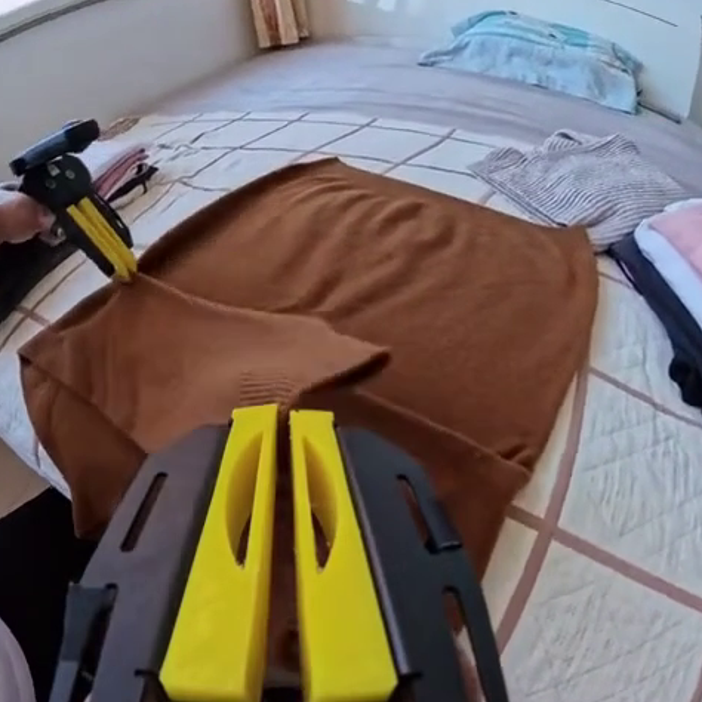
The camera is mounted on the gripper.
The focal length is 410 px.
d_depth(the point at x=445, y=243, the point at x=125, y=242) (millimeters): 75
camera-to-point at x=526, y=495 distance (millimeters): 304
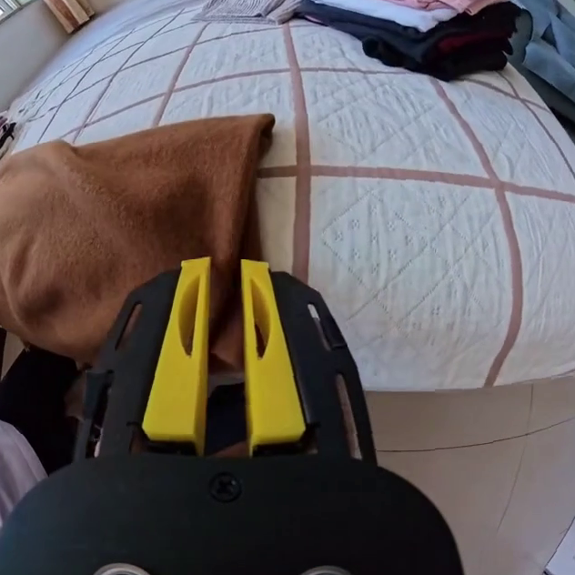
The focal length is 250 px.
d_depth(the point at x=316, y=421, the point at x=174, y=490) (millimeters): 25
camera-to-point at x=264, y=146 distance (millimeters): 216
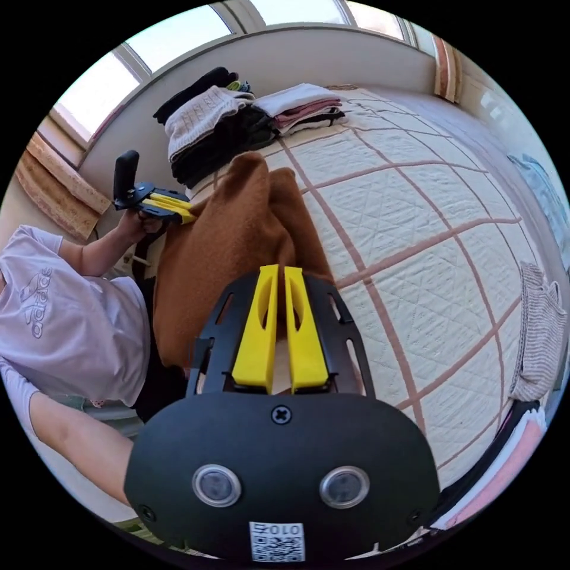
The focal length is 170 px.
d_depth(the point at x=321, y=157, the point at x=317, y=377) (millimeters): 220
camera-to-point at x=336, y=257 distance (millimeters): 215
